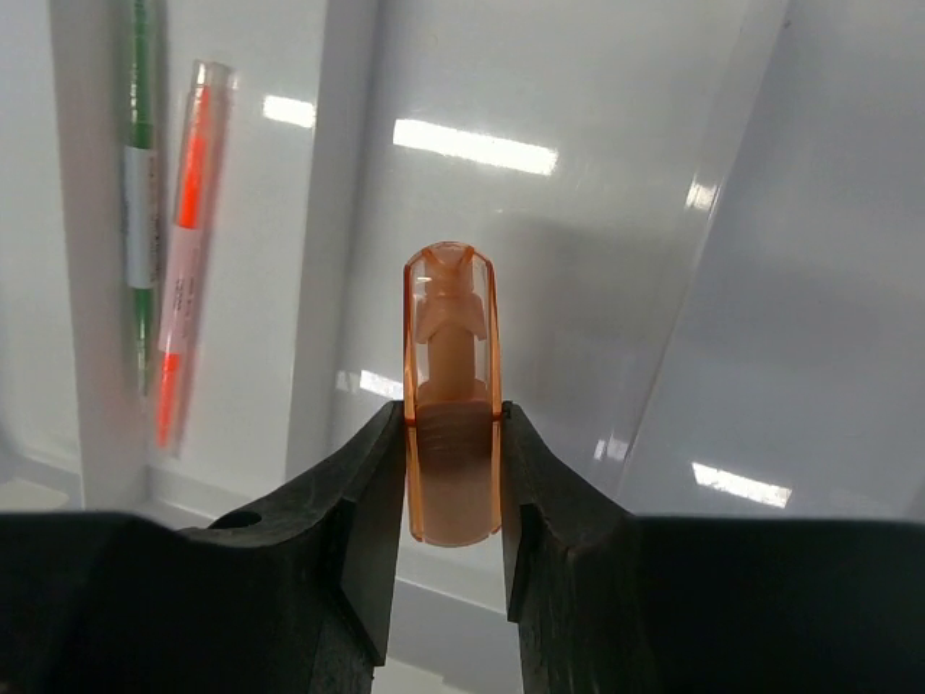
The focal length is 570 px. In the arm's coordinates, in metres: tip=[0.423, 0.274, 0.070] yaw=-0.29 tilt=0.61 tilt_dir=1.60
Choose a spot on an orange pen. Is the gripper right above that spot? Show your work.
Orange pen: pixel (182, 246)
Going straight down, the gripper lands at: (452, 415)
Offset right in the image ≈ -0.107 m
Offset up in the image ≈ 0.037 m
Image right, in the arm's axes = (cos(yaw), sin(yaw)) = (cos(-0.29), sin(-0.29)) = (0.958, -0.286)
Image up, in the arm's axes = (-sin(yaw), cos(yaw)) = (0.286, 0.958)
Move = offset right * image right + offset up * image up = -0.107 * (0.958, -0.286) + 0.037 * (0.286, 0.958) = (-0.092, 0.066) m
New position = tip + move = (0.423, 0.274) + (-0.092, 0.066) = (0.331, 0.340) m
Length of the move = sqrt((-0.092)^2 + 0.066^2) = 0.113 m
Lined up (within 0.02 m)? 0.113 >= 0.02, so no
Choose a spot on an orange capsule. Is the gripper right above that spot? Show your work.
Orange capsule: pixel (450, 347)
Going straight down, the gripper lands at: (452, 415)
Offset right in the image ≈ 0.002 m
Offset up in the image ≈ 0.021 m
Image right, in the arm's axes = (cos(yaw), sin(yaw)) = (cos(-0.29), sin(-0.29)) = (0.958, -0.286)
Image up, in the arm's axes = (-sin(yaw), cos(yaw)) = (0.286, 0.958)
Move = offset right * image right + offset up * image up = 0.002 * (0.958, -0.286) + 0.021 * (0.286, 0.958) = (0.008, 0.020) m
New position = tip + move = (0.423, 0.274) + (0.008, 0.020) = (0.431, 0.294) m
Length of the move = sqrt(0.008^2 + 0.020^2) = 0.022 m
Lined up (within 0.02 m)? 0.022 >= 0.02, so no
